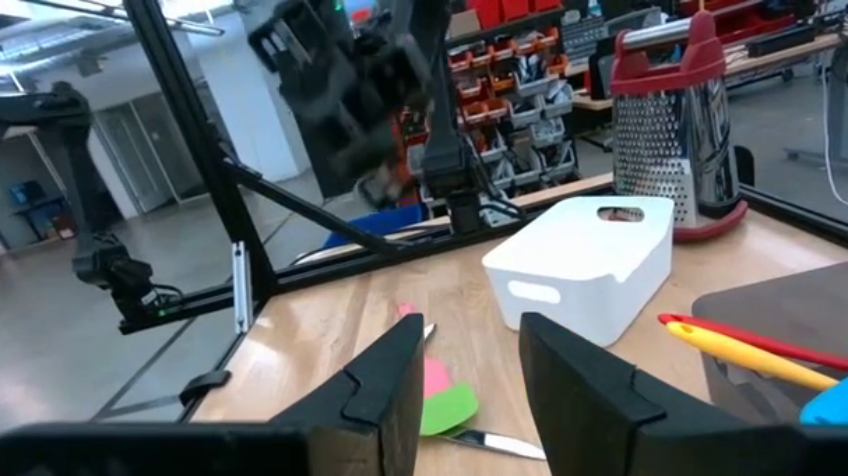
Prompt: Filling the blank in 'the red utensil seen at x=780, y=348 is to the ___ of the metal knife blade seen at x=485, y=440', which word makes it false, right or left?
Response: left

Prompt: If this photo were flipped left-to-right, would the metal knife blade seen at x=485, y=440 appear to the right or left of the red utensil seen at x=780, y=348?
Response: right

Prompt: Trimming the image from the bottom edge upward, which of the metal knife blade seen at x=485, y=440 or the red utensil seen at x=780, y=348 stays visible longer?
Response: the red utensil

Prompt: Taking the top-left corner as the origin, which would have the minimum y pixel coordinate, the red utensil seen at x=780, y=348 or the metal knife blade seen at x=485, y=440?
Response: the red utensil

